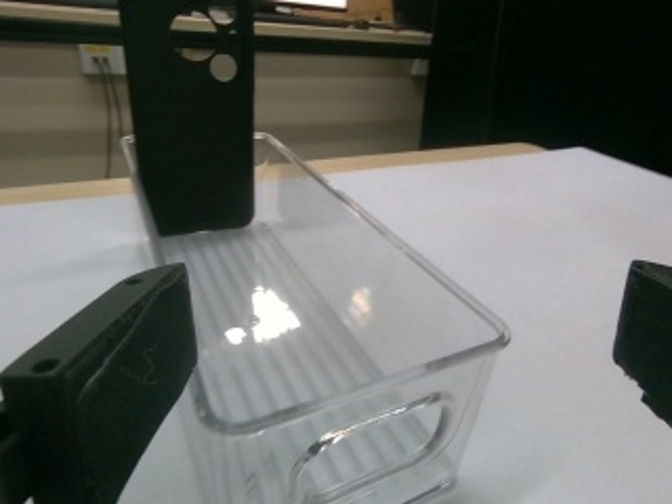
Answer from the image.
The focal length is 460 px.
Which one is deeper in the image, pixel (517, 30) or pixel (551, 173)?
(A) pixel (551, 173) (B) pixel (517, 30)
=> B
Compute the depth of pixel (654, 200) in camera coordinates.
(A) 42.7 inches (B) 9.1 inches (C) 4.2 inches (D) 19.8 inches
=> D
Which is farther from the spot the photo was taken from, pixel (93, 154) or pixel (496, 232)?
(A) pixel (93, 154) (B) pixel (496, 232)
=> A
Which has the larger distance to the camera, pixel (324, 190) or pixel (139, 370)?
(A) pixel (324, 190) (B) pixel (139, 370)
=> A
